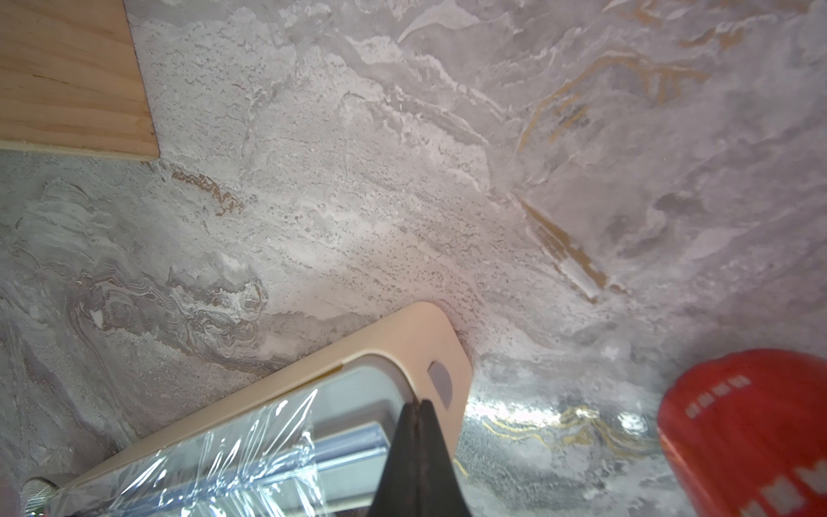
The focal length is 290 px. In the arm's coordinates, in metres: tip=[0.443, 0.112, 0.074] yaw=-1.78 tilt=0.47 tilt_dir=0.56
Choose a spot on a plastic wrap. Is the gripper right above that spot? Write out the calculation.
Plastic wrap: at (245, 469)
Spot straight below the gripper: (437, 376)
Gap right in the image ≈ -0.076 m
Gap up in the image ≈ -0.040 m
Image right, in the arm's axes = (cos(yaw), sin(yaw)) = (cos(-1.78), sin(-1.78)) = (-0.208, -0.978)
Image up, in the arm's axes = (-sin(yaw), cos(yaw)) = (0.978, -0.208)
Move = gap right * image right + gap up * image up = -0.076 * (-0.208, -0.978) + (-0.040) * (0.978, -0.208) = (-0.023, 0.083) m
Goal = tip + move = (0.443, 0.112) + (-0.023, 0.083) = (0.420, 0.195) m
Distance to move = sqrt((-0.023)^2 + 0.083^2) = 0.086 m
Lined up (within 0.02 m)? 0.086 >= 0.02, so no
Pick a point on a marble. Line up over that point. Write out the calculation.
Marble: at (555, 167)
Spot straight below the gripper: (437, 376)
Gap right in the image ≈ 0.042 m
Gap up in the image ≈ 0.081 m
Image right, in the arm's axes = (cos(yaw), sin(yaw)) = (cos(-1.78), sin(-1.78)) = (-0.208, -0.978)
Image up, in the arm's axes = (-sin(yaw), cos(yaw)) = (0.978, -0.208)
Move = gap right * image right + gap up * image up = 0.042 * (-0.208, -0.978) + 0.081 * (0.978, -0.208) = (0.070, -0.058) m
Goal = tip + move = (0.443, 0.112) + (0.070, -0.058) = (0.513, 0.054) m
Distance to move = sqrt(0.070^2 + (-0.058)^2) = 0.091 m
Lined up before moving (within 0.02 m)? 0.091 >= 0.02, so no
